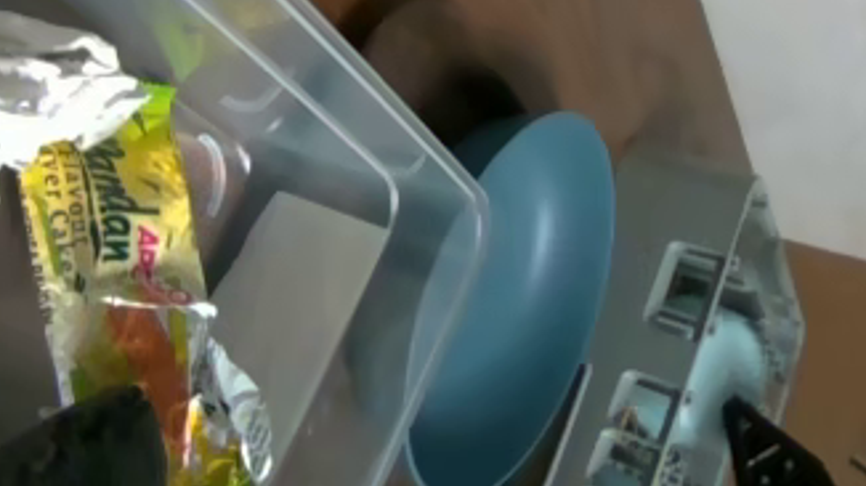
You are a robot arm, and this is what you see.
Could you tell me how far to the left or right the blue plate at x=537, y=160 is from the fingers?
Answer:
Left by 0.012 m.
remaining TCP advance to the blue plate?
Answer:
0.348 m.
